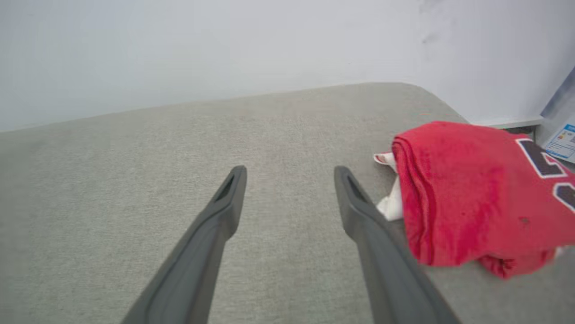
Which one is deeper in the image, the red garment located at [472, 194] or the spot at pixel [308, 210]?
the spot at pixel [308, 210]

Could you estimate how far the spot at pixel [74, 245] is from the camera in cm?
20.6 centimetres

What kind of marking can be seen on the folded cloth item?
It has dark shapes outlined in white, like parts of printed letters or numbers.

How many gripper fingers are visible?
There are two gripper fingers visible.

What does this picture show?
A gripper's two dark fingers reach over a grey surface, with a bundle of red fabric lying to the right and a pale wall behind.

